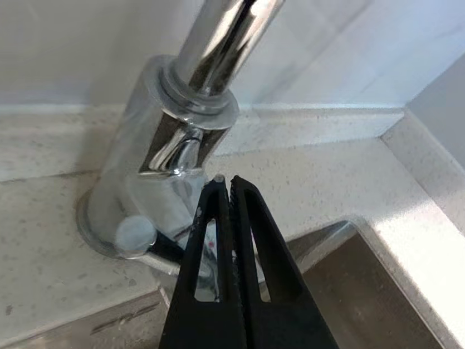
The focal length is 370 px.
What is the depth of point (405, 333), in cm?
36.2
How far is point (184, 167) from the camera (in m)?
0.187
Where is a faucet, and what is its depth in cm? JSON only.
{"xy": [138, 205], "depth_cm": 18.4}
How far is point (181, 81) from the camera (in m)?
0.162
